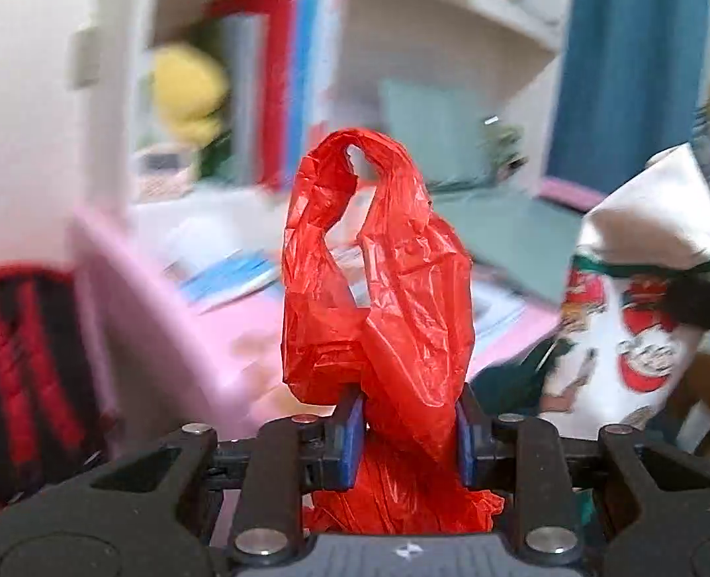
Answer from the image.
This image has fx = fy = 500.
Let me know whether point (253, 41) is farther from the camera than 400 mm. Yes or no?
yes
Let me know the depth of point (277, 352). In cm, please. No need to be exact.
46 cm
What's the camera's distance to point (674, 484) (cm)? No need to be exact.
7 cm
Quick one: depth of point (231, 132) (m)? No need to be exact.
0.62 m
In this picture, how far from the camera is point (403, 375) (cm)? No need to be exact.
12 cm
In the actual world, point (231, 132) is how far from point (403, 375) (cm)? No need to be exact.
58 cm
